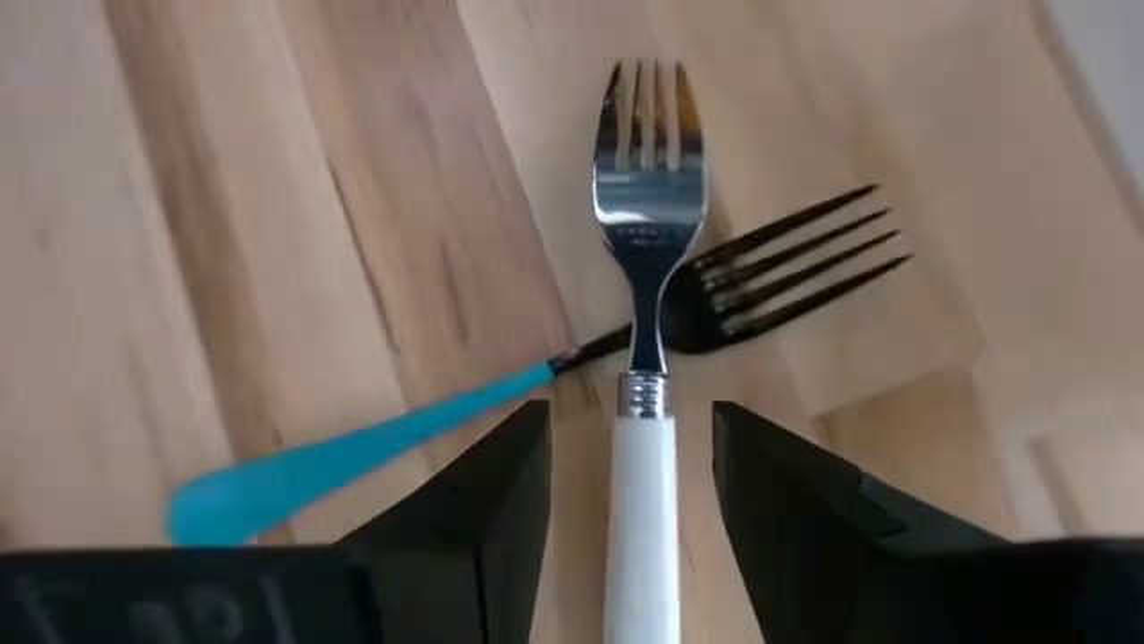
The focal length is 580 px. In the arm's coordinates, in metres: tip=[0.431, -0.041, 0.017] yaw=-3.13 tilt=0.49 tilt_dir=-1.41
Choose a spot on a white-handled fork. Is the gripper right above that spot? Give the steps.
White-handled fork: pixel (642, 483)
Spot straight below the gripper: (636, 419)
Gap right in the image ≈ 0.001 m
Gap up in the image ≈ -0.014 m
Image right, in the arm's axes = (cos(yaw), sin(yaw)) = (cos(-3.13), sin(-3.13)) = (-1.000, -0.012)
Image up, in the arm's axes = (-sin(yaw), cos(yaw)) = (0.012, -1.000)
Move = gap right * image right + gap up * image up = 0.001 * (-1.000, -0.012) + (-0.014) * (0.012, -1.000) = (-0.001, 0.014) m
Target = tip + move = (0.431, -0.041) + (-0.001, 0.014) = (0.430, -0.027) m
Distance to move = sqrt((-0.001)^2 + 0.014^2) = 0.014 m
Lined up (within 0.02 m)? 0.014 < 0.02, so yes
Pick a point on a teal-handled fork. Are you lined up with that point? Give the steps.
Teal-handled fork: pixel (356, 460)
Spot straight below the gripper: (636, 419)
Gap right in the image ≈ -0.065 m
Gap up in the image ≈ -0.010 m
Image right, in the arm's axes = (cos(yaw), sin(yaw)) = (cos(-3.13), sin(-3.13)) = (-1.000, -0.012)
Image up, in the arm's axes = (-sin(yaw), cos(yaw)) = (0.012, -1.000)
Move = gap right * image right + gap up * image up = -0.065 * (-1.000, -0.012) + (-0.010) * (0.012, -1.000) = (0.065, 0.011) m
Target = tip + move = (0.431, -0.041) + (0.065, 0.011) = (0.496, -0.030) m
Distance to move = sqrt(0.065^2 + 0.011^2) = 0.066 m
Lined up (within 0.02 m)? 0.066 >= 0.02, so no
